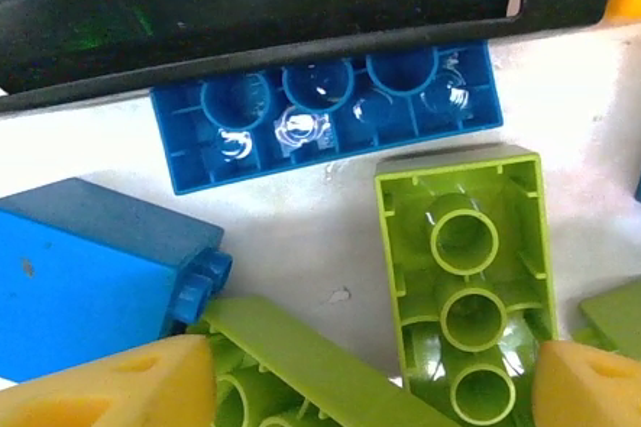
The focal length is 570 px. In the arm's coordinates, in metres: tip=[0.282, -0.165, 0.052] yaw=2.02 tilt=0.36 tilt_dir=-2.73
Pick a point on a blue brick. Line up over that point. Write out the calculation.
Blue brick: at (84, 271)
Where the gripper would land: (372, 289)
Gap right in the image ≈ -0.054 m
Gap up in the image ≈ 0.013 m
Image right, in the arm's axes = (cos(yaw), sin(yaw)) = (cos(2.02), sin(2.02)) = (-0.434, 0.901)
Image up, in the arm's axes = (-sin(yaw), cos(yaw)) = (-0.901, -0.434)
Move = gap right · image right + gap up · image up = -0.054 · (-0.434, 0.901) + 0.013 · (-0.901, -0.434) = (0.012, -0.054) m
New position = tip + move = (0.282, -0.165) + (0.012, -0.054) = (0.294, -0.219) m
Length of the move = √(0.012² + (-0.054)²) = 0.055 m
Lined up to begin with (within 0.02 m)? 0.055 ≥ 0.02, so no
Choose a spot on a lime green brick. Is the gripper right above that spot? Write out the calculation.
Lime green brick: at (460, 213)
Where the gripper would land: (372, 289)
Gap right in the image ≈ 0.017 m
Gap up in the image ≈ 0.023 m
Image right, in the arm's axes = (cos(yaw), sin(yaw)) = (cos(2.02), sin(2.02)) = (-0.434, 0.901)
Image up, in the arm's axes = (-sin(yaw), cos(yaw)) = (-0.901, -0.434)
Move = gap right · image right + gap up · image up = 0.017 · (-0.434, 0.901) + 0.023 · (-0.901, -0.434) = (-0.028, 0.005) m
New position = tip + move = (0.282, -0.165) + (-0.028, 0.005) = (0.254, -0.160) m
Length of the move = √((-0.028)² + 0.005²) = 0.028 m
Lined up (within 0.02 m)? 0.028 ≥ 0.02, so no
